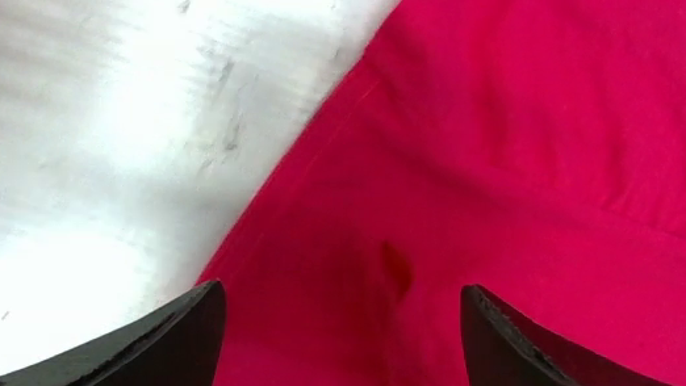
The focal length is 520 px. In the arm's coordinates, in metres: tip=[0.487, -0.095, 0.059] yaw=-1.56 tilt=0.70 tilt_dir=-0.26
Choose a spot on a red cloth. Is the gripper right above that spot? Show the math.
Red cloth: pixel (555, 130)
Going straight down, the gripper lands at: (325, 258)
Gap right in the image: about 0.083 m
Gap up in the image: about 0.045 m
Image right, in the arm's axes = (cos(yaw), sin(yaw)) = (cos(-1.56), sin(-1.56)) = (0.011, -1.000)
Image up, in the arm's axes = (-sin(yaw), cos(yaw)) = (1.000, 0.011)
Move = gap right * image right + gap up * image up = 0.083 * (0.011, -1.000) + 0.045 * (1.000, 0.011) = (0.046, -0.083) m
Target = tip + move = (0.487, -0.095) + (0.046, -0.083) = (0.533, -0.178) m
Distance to move = sqrt(0.046^2 + (-0.083)^2) = 0.095 m
Lined up (within 0.02 m)? 0.095 >= 0.02, so no
